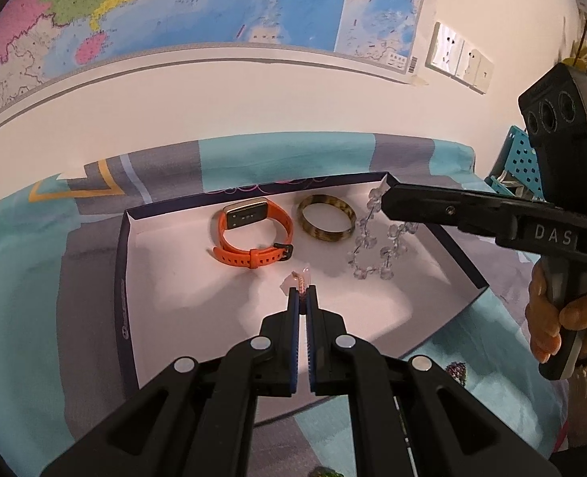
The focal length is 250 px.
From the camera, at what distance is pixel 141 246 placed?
19.2cm

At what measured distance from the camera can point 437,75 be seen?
30.4cm

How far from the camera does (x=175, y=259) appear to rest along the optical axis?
0.191 metres

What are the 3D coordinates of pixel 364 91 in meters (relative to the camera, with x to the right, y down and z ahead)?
(0.099, -0.205, 0.291)

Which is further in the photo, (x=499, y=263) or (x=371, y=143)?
(x=371, y=143)

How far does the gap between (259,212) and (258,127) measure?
0.402ft

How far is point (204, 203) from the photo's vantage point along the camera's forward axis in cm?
21.5

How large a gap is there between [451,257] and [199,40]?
344mm

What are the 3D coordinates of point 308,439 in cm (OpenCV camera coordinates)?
(0.8, 12.6, 11.6)

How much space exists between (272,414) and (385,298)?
13.1 cm

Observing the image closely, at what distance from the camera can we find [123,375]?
100 mm

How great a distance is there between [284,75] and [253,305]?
0.246 m

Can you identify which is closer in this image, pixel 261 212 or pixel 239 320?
pixel 239 320

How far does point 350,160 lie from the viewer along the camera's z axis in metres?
0.342

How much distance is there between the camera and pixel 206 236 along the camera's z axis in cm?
21.2

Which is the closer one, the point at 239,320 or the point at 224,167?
the point at 239,320

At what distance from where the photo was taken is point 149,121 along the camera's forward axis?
21.3 centimetres

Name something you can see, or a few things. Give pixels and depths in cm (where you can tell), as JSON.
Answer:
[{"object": "blue pegboard rack", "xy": [518, 165]}, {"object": "clear bead bracelet", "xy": [378, 252]}, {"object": "brown mottled bangle", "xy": [327, 222]}, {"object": "orange watch", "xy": [253, 228], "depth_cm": 22.7}]
